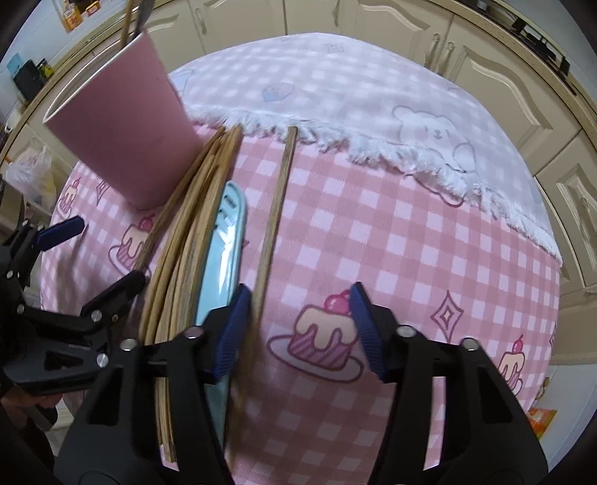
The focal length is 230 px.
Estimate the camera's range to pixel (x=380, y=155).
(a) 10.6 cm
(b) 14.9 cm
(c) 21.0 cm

(b) 14.9 cm

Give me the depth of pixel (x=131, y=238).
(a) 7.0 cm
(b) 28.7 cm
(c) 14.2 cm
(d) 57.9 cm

(c) 14.2 cm

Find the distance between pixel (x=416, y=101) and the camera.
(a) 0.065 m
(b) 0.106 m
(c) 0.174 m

(c) 0.174 m

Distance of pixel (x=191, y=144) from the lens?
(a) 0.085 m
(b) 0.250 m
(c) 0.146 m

(c) 0.146 m

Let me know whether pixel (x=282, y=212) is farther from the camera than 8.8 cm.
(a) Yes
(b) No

(a) Yes

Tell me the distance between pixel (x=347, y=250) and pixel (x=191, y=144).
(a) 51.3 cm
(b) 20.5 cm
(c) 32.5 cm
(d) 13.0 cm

(d) 13.0 cm

